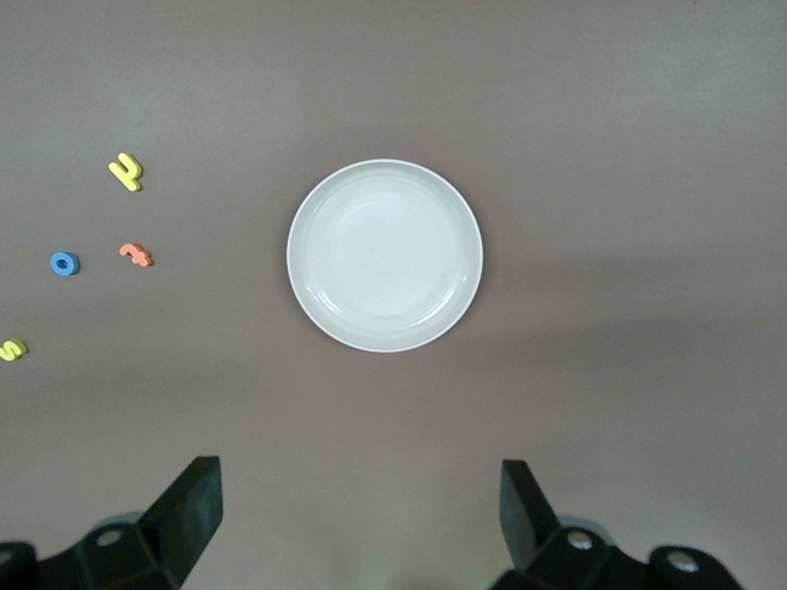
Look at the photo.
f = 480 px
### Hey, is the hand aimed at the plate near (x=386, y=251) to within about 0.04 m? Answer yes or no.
no

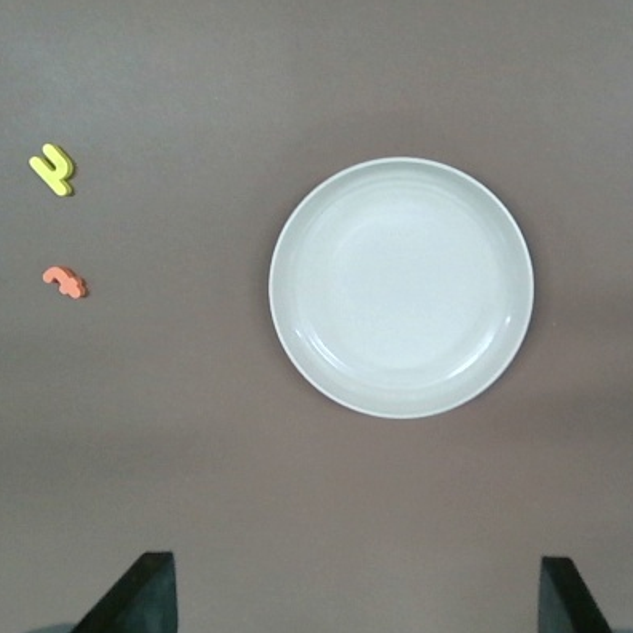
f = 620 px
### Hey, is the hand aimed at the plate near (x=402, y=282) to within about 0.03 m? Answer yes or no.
no

